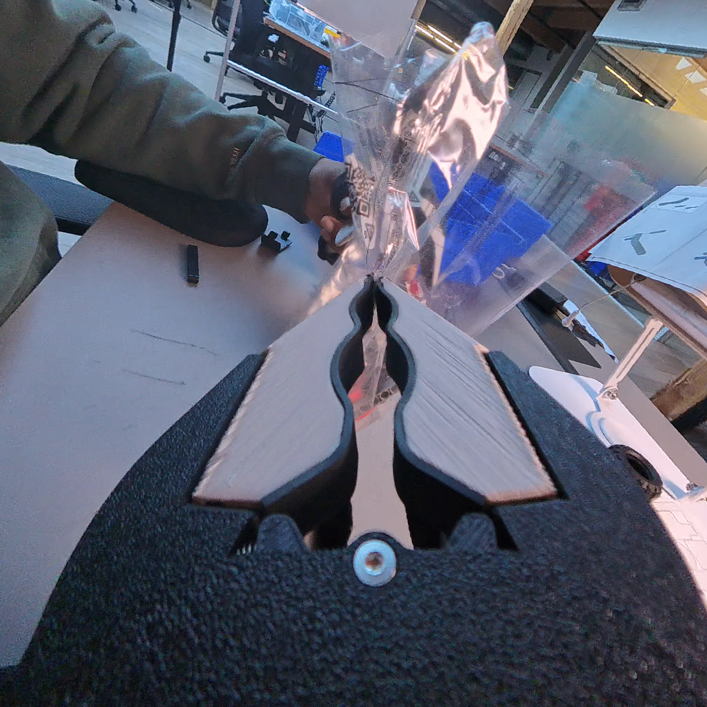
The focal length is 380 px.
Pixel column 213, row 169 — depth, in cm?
37.3 centimeters.

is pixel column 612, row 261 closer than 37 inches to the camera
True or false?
True.

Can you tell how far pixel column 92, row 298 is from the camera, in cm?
28.3 centimeters.

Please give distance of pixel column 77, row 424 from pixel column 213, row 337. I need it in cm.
10.5 centimeters.

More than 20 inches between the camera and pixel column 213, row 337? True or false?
False.

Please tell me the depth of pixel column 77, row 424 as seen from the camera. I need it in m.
0.221 meters.

